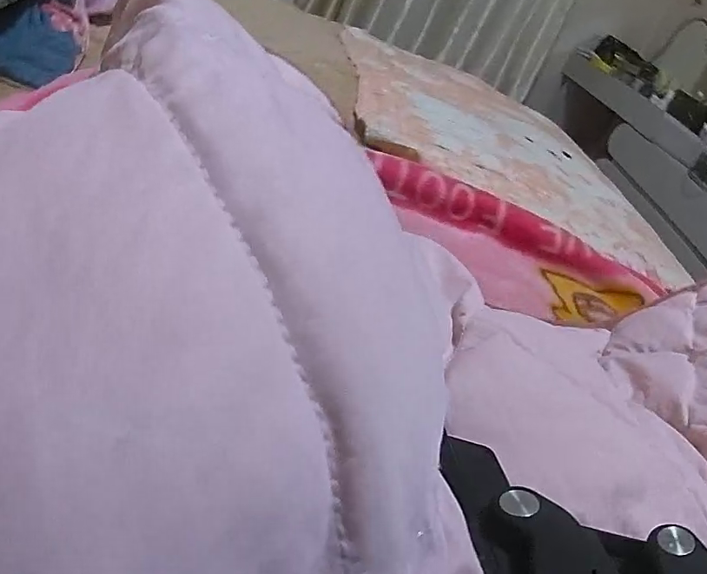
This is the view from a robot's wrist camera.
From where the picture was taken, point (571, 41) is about 254 centimetres away.
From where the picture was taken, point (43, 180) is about 6 centimetres away.
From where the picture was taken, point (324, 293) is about 6 centimetres away.
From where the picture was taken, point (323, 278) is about 6 centimetres away.
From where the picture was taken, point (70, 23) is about 59 centimetres away.
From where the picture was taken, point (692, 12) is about 220 centimetres away.
